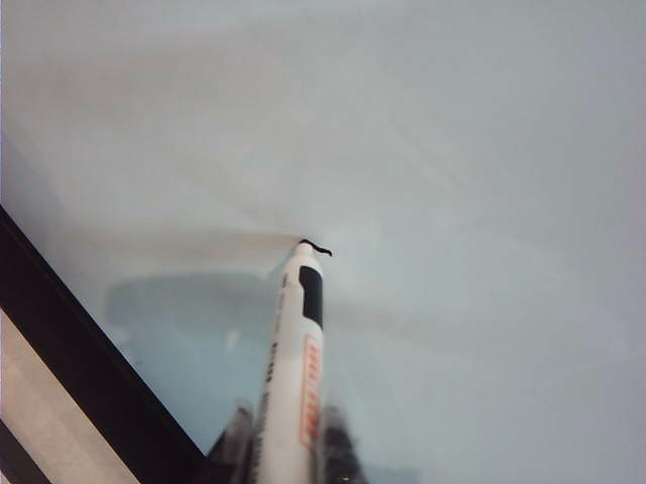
How far away from the viewer does the spot at pixel column 178, row 167 sit? No need to be exact. 23 cm from the camera.
Find the depth of the spot at pixel column 154, row 267. No need to be exact. I'd estimate 25 cm.
Work out how far the spot at pixel column 201, row 184 is from the camera's viewpoint. No need to be exact. It's 23 cm away.
What's the camera depth reading for the spot at pixel column 201, row 215? No need to be exact. It's about 23 cm away.
